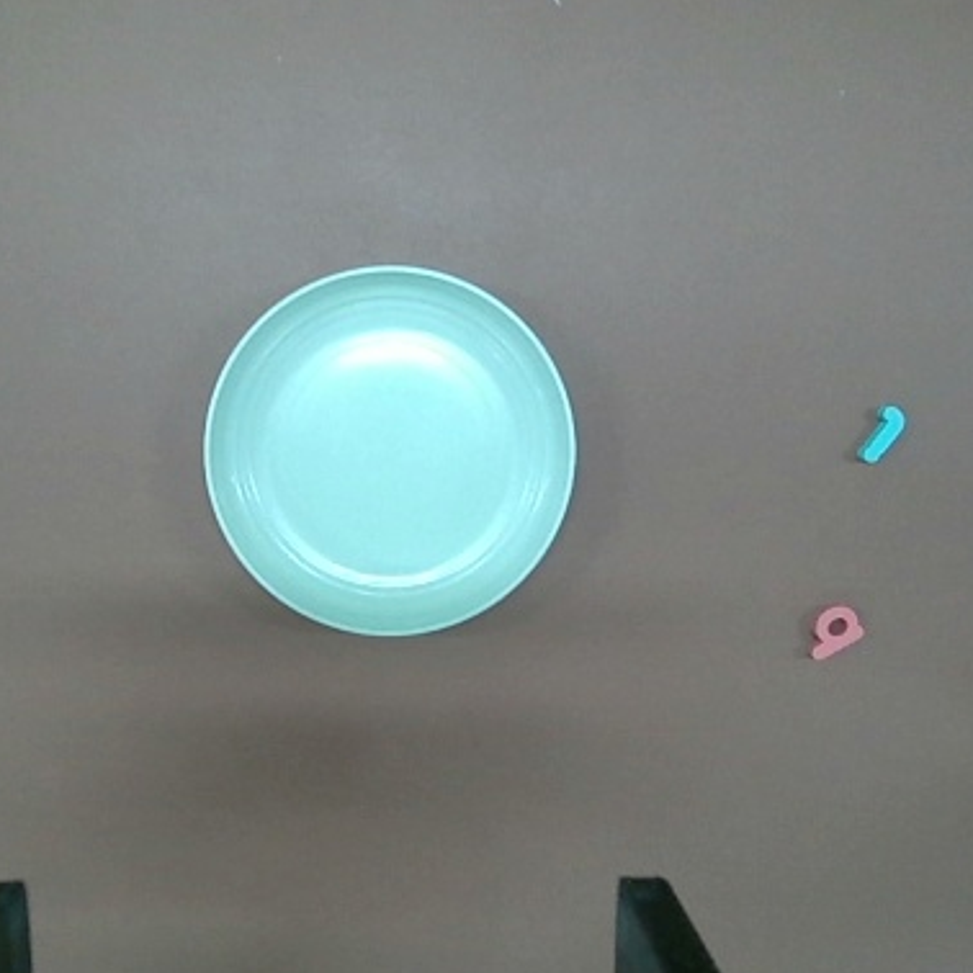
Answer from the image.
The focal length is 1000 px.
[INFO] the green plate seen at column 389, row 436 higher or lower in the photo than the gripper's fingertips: higher
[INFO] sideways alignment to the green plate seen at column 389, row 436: right 10 mm
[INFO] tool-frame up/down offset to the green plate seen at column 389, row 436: up 76 mm
